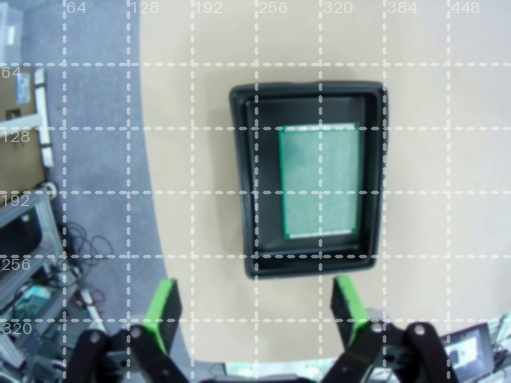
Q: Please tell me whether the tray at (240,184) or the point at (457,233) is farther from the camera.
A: point at (457,233)
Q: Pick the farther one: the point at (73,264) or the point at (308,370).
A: point at (73,264)
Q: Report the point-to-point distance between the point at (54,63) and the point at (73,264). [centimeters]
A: 104.6
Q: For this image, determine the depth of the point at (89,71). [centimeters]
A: 102.5
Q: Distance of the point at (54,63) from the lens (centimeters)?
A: 100.2
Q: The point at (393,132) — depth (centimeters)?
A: 26.3
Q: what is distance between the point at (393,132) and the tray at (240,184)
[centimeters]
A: 16.3
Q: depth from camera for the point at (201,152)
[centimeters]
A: 27.4
